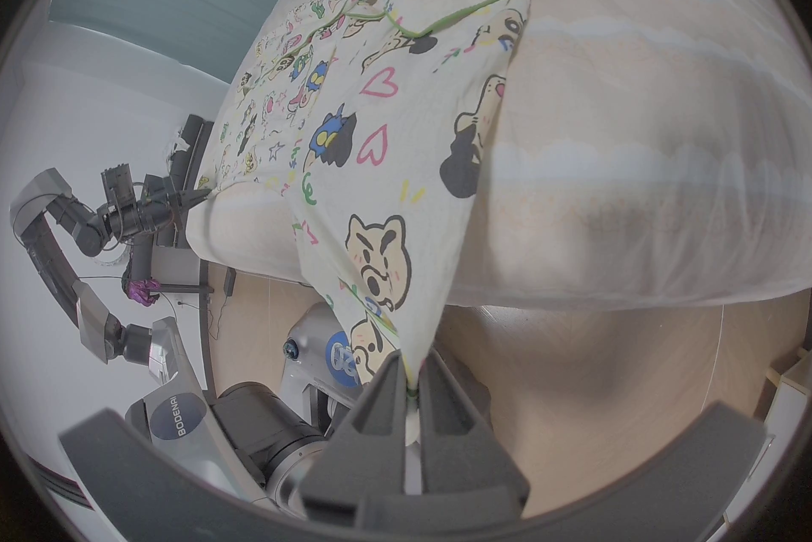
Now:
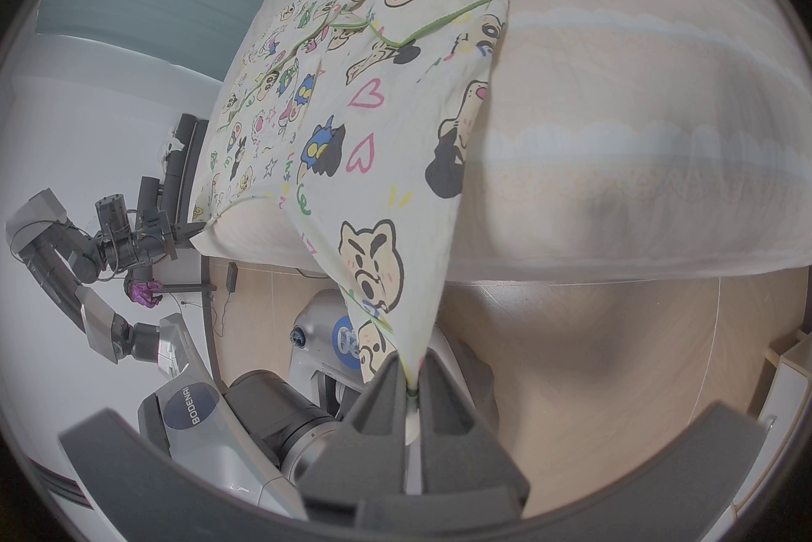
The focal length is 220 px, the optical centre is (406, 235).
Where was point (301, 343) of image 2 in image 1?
[294, 356]
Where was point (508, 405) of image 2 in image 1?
[504, 427]
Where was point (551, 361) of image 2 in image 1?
[550, 383]
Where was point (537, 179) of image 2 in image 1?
[549, 211]
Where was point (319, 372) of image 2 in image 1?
[311, 386]
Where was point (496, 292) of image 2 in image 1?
[496, 312]
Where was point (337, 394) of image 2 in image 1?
[329, 409]
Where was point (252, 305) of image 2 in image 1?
[248, 310]
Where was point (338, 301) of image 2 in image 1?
[332, 316]
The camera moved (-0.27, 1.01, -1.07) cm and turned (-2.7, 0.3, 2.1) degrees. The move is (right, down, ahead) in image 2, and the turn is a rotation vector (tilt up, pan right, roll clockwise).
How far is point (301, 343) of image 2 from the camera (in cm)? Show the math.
Same point in image 1: (294, 356)
Lens distortion: too large to triangulate
Estimated depth ≈ 40.7 cm
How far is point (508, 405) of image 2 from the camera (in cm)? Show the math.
Same point in image 1: (504, 427)
Lens distortion: too large to triangulate
Estimated depth ≈ 42.0 cm
